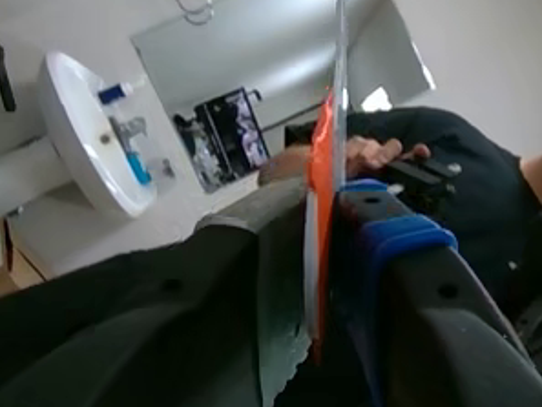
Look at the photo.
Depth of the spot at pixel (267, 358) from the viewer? Around 11.1 centimeters
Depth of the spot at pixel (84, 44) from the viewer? Around 256.2 centimeters
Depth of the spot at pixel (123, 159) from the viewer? Around 244.3 centimeters
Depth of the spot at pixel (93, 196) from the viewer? Around 220.2 centimeters
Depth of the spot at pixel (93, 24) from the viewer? Around 255.6 centimeters
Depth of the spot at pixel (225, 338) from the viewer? Around 9.6 centimeters
